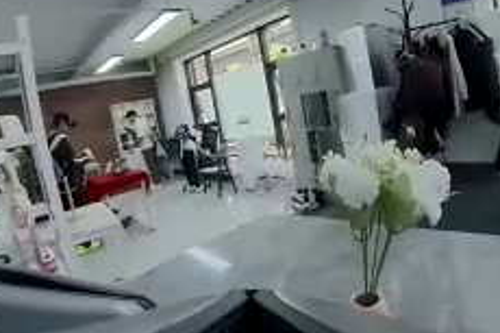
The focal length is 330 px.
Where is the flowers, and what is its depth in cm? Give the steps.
Pixel: (383, 183)
Endpoints: (350, 229), (446, 199)
Span in pixels = √((446 − 350)² + (229 − 199)²) = 101 px
True span ≈ 10.5 cm
Depth = focal length × true span / span in pixels = 330 × 10.5 / 101 = 34.3 cm
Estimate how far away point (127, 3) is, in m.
3.642
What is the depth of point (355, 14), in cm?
367.3
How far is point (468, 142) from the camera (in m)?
2.850
